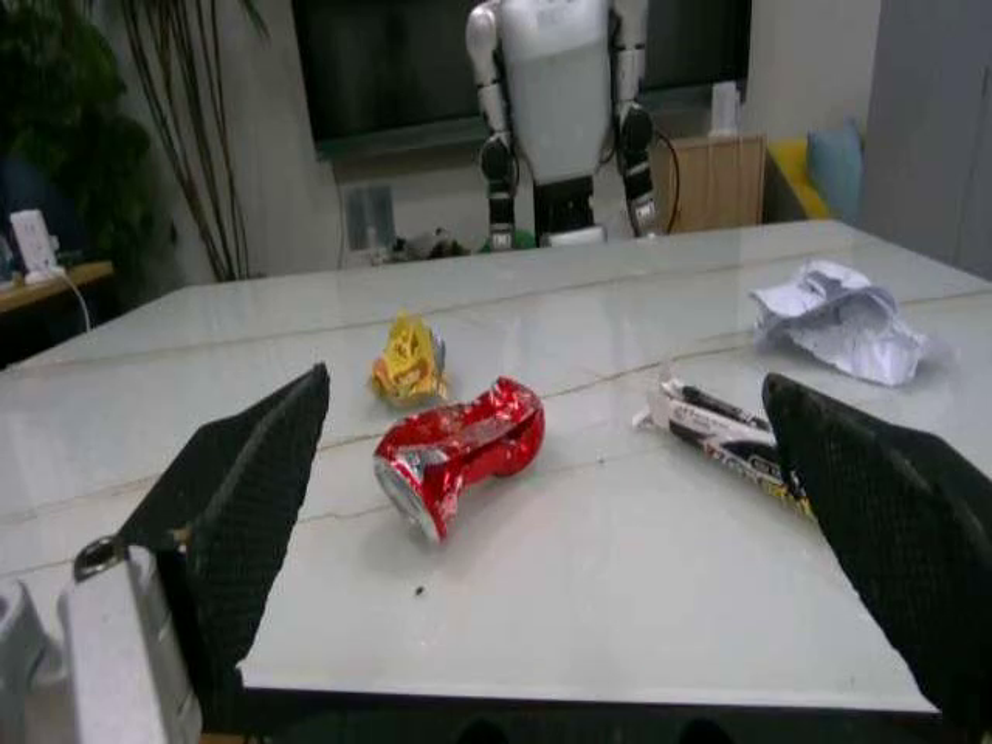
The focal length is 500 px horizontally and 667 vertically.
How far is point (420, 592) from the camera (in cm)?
28.4
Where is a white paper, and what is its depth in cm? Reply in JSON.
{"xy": [837, 318], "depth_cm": 43.0}
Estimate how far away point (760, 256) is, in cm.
72.7
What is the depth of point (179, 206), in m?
2.717
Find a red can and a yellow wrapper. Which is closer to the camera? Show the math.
Red can: pixel (459, 450), depth ~ 31.4 cm
Yellow wrapper: pixel (409, 361), depth ~ 48.9 cm
Depths: 31.4 < 48.9
Closer to the camera: red can
